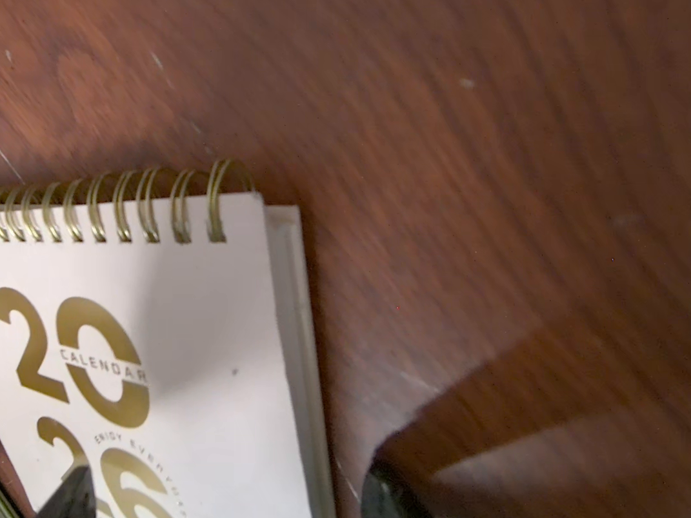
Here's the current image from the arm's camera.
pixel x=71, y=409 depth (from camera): 12.0 centimeters
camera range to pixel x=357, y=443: 9.7 centimeters
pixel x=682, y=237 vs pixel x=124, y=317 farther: pixel x=124, y=317
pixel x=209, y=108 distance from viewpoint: 8.0 centimeters
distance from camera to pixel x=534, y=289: 7.3 centimeters
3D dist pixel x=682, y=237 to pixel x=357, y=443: 6.3 centimeters
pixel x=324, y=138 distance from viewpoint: 7.5 centimeters
